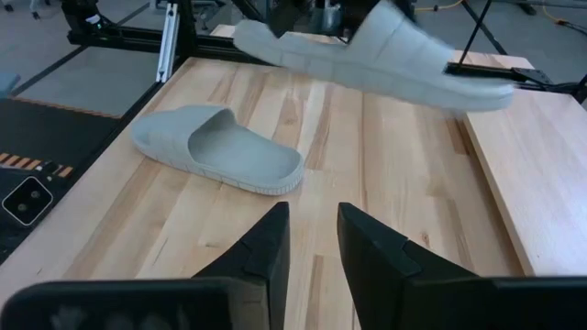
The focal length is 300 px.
1. hey which is further back, the point at (119, 30) or the point at (275, 126)
a: the point at (119, 30)
b: the point at (275, 126)
a: the point at (119, 30)
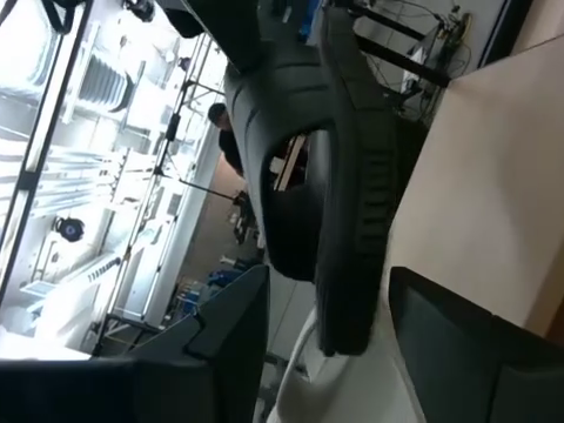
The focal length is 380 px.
2. hey which is further back, the point at (436, 313) or the point at (109, 87)
a: the point at (436, 313)
b: the point at (109, 87)
b: the point at (109, 87)
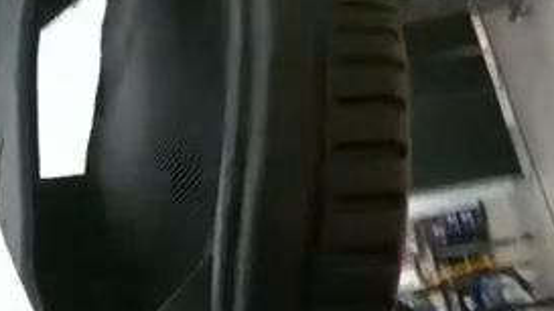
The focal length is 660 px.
3. hey which is further back, the point at (492, 120) or the point at (234, 226)
a: the point at (492, 120)
b: the point at (234, 226)
a: the point at (492, 120)
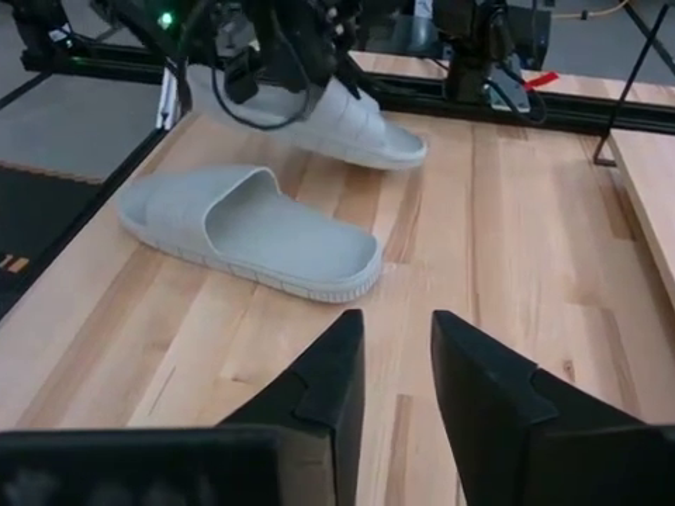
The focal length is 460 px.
4. hey which is further back, the point at (426, 359) or the point at (474, 172)
a: the point at (426, 359)
b: the point at (474, 172)
b: the point at (474, 172)
